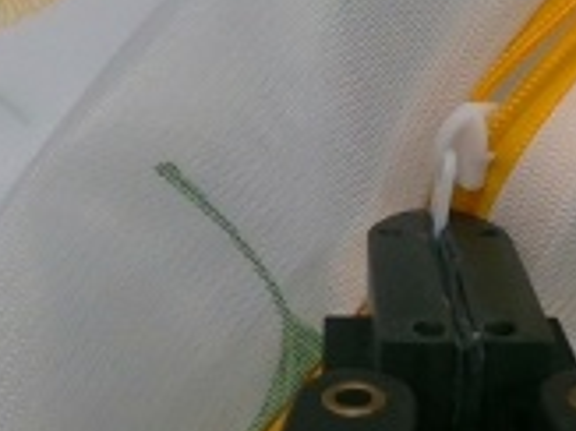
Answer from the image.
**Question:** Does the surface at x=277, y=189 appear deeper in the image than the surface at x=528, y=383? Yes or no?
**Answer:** yes

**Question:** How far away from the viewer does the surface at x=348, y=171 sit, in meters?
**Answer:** 0.106 m

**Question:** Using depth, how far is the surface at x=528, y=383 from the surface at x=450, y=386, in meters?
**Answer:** 0.008 m

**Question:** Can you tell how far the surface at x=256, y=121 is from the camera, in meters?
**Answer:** 0.107 m

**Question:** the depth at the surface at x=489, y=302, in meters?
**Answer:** 0.084 m

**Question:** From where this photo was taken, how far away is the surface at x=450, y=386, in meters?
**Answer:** 0.078 m

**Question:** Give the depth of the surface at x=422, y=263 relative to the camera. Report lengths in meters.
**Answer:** 0.092 m

